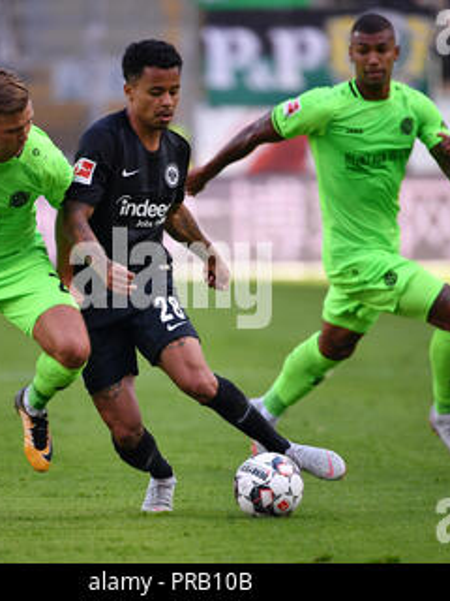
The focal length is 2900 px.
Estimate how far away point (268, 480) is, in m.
13.18
